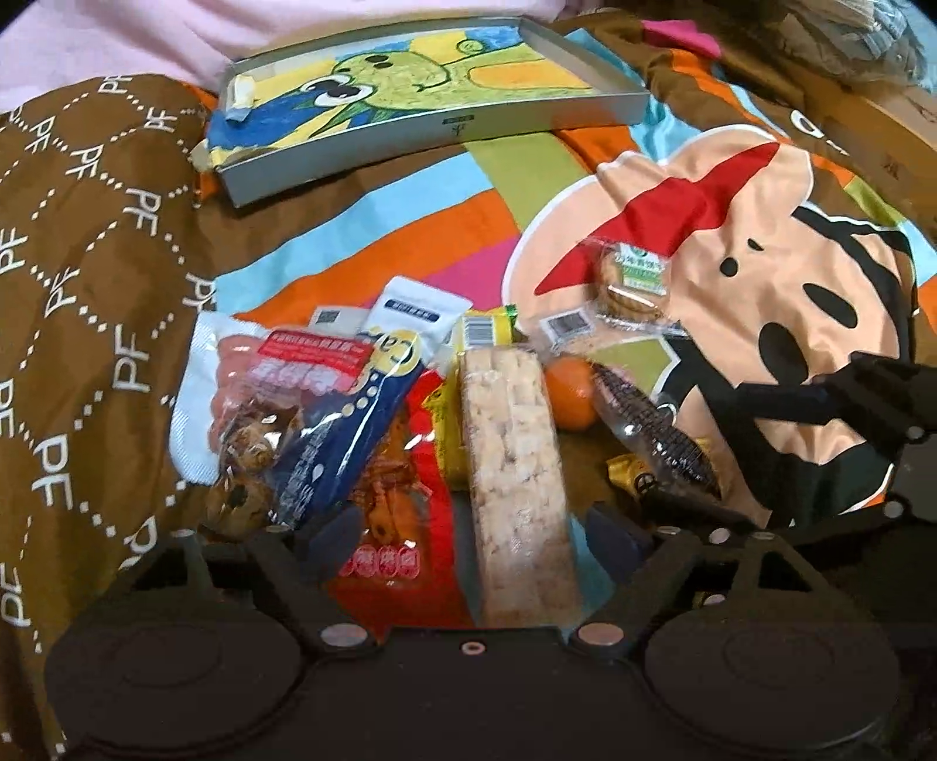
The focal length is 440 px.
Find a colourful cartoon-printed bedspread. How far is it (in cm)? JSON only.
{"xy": [732, 263], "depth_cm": 24.6}
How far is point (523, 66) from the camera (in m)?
0.37
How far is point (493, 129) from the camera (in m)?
0.28
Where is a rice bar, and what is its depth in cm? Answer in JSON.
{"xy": [515, 468], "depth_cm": 16.8}
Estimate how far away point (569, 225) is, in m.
0.28
